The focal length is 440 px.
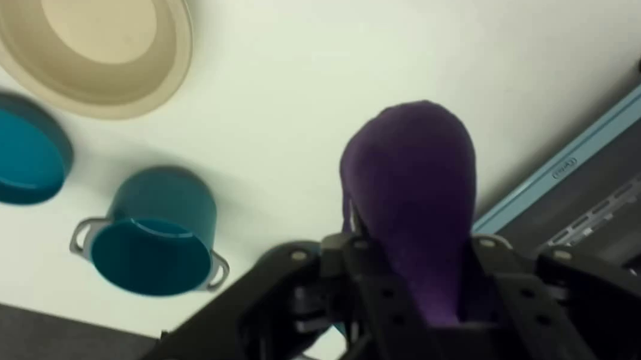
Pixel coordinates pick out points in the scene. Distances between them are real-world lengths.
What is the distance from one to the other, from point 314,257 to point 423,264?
36mm

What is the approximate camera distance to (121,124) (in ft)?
1.38

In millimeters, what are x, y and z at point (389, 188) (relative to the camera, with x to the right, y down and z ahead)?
(22, 3, 141)

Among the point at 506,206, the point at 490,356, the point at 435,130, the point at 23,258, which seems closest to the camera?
the point at 490,356

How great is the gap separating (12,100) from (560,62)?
502mm

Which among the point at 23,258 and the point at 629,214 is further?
the point at 23,258

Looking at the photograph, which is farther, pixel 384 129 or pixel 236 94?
pixel 236 94

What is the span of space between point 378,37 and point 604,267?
305 millimetres

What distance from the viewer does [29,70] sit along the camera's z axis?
347 millimetres

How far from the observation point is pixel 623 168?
0.41 m

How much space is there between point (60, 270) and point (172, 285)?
0.628 feet

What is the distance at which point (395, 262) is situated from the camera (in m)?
0.14

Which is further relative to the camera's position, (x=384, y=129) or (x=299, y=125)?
(x=299, y=125)

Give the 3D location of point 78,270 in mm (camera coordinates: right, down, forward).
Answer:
(-299, 112, 541)

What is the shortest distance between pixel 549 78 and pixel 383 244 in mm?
360

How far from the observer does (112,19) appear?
0.35 meters

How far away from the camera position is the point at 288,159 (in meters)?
0.46

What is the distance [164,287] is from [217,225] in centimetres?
9.2

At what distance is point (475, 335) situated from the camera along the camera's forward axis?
9.5 centimetres

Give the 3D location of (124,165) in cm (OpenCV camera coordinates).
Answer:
(-20.1, -1.5, 44.9)

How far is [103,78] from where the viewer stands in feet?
1.23

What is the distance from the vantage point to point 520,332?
0.285ft

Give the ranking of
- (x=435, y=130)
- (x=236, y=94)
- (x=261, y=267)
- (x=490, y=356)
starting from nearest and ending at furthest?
(x=490, y=356) → (x=261, y=267) → (x=435, y=130) → (x=236, y=94)
